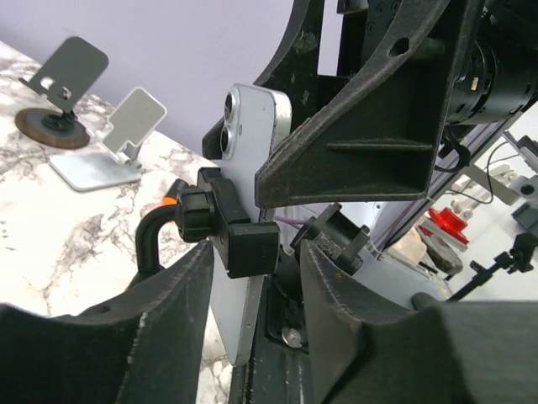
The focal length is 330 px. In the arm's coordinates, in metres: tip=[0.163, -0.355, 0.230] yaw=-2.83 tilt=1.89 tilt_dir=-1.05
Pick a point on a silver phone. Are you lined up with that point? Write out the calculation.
Silver phone: pixel (256, 111)
Where the gripper would land, going straight down: (256, 247)
Offset right in the image: about -0.028 m
Offset up in the image: about 0.026 m
Image right, in the arm's axes = (cos(yaw), sin(yaw)) = (cos(-2.83), sin(-2.83)) = (-0.952, -0.307)
Image up, in the arm's axes = (-sin(yaw), cos(yaw)) = (0.307, -0.952)
Move = offset right * image right + offset up * image up = -0.028 * (-0.952, -0.307) + 0.026 * (0.307, -0.952) = (0.035, -0.016) m
New position = tip + move = (0.163, -0.355) + (0.035, -0.016) = (0.198, -0.371) m
Distance to move = sqrt(0.035^2 + (-0.016)^2) = 0.038 m
Lined up (within 0.02 m)? 0.038 >= 0.02, so no
